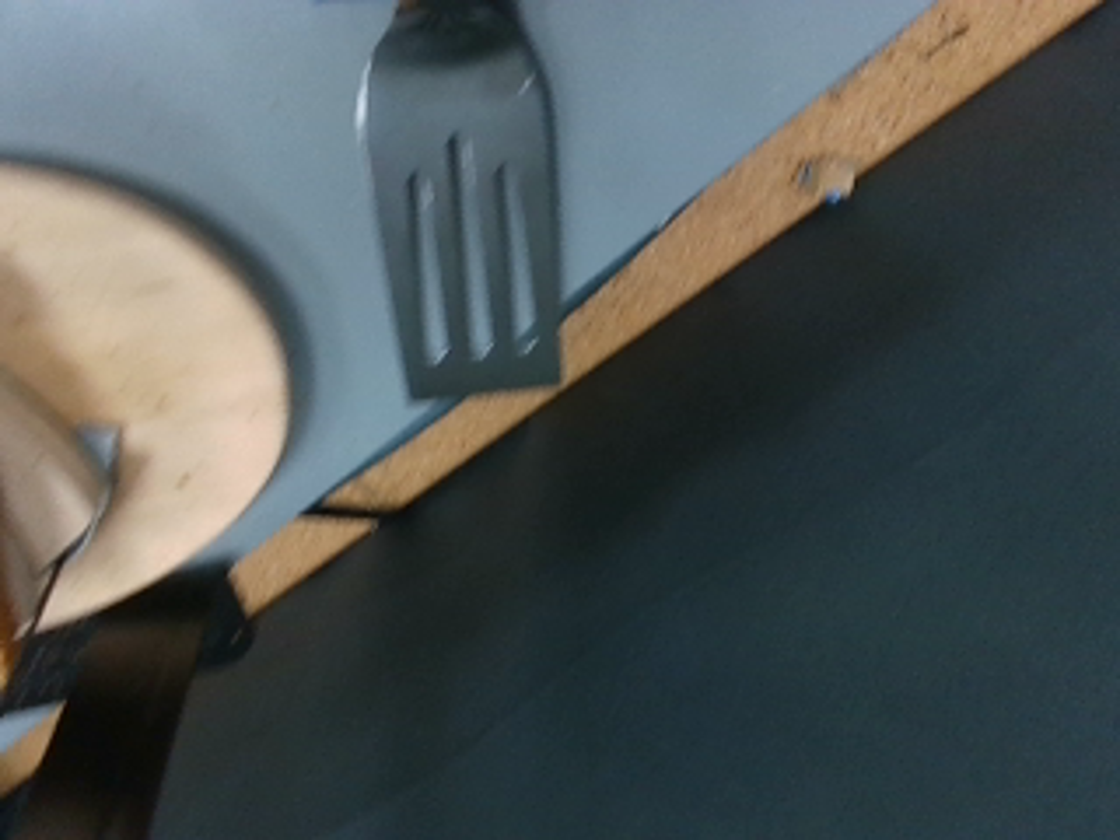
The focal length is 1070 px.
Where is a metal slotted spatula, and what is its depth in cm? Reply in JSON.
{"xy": [453, 110], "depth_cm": 24.0}
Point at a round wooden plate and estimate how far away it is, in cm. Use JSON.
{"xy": [134, 330], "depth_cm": 24.8}
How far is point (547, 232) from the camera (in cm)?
25.9
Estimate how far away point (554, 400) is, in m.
0.571
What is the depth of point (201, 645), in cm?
27.5
